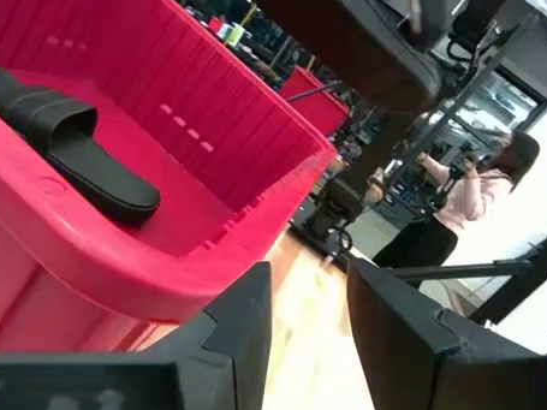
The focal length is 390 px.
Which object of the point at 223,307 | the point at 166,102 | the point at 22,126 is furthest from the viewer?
the point at 166,102

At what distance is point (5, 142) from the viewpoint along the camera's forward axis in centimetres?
11.6

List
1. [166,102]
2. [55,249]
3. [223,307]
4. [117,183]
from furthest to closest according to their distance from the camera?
[166,102] → [117,183] → [55,249] → [223,307]

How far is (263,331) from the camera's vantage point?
0.269ft

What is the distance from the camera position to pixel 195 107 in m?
0.664

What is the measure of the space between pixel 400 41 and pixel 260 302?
0.342 metres

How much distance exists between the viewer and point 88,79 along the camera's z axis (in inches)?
26.93

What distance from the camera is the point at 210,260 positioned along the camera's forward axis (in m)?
0.146

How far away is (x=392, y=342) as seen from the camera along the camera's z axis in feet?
0.241

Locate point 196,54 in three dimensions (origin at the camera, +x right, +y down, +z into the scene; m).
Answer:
(-0.125, -0.245, 0.639)

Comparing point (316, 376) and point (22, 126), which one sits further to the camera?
point (316, 376)

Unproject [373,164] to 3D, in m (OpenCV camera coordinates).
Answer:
(0.185, -0.075, 0.718)

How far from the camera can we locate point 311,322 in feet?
1.868

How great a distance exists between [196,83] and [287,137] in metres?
0.179

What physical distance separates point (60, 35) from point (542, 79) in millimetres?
4257

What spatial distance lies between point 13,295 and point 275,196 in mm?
165

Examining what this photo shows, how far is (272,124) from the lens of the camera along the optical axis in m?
0.635

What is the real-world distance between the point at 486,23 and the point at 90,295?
59.3 centimetres

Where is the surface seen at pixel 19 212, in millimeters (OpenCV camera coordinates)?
(-71, 2, 109)

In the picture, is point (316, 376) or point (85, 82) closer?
point (316, 376)

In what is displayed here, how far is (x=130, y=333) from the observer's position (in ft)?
0.488

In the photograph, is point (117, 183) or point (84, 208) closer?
point (84, 208)

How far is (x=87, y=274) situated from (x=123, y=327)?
43 mm
